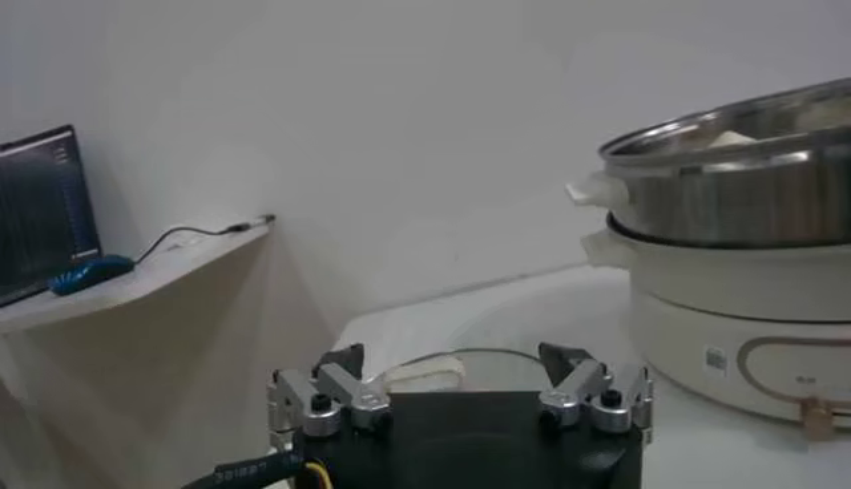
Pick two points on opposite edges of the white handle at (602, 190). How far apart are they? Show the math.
Physical size ≈ 5.5 cm
Edge pixels: (565, 190), (626, 190)
Size in the image = 626 - 565 = 61 px
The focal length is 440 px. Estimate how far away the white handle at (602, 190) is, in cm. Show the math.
Depth = focal length × physical size / size in the image = 440 × 5.5 / 61 = 39.7 cm
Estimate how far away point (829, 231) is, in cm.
26.5
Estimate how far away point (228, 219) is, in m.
0.800
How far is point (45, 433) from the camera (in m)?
0.984
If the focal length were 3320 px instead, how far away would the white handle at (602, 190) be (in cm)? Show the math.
Depth = focal length × physical size / size in the image = 3320 × 5.5 / 61 = 299.3 cm
